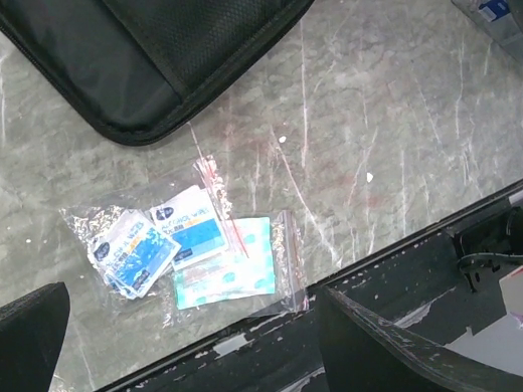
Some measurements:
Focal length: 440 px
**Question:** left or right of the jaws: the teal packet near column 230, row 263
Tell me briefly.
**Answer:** For the teal packet near column 230, row 263, it's right.

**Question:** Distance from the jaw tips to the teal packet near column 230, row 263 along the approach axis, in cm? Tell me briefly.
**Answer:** 13 centimeters forward.

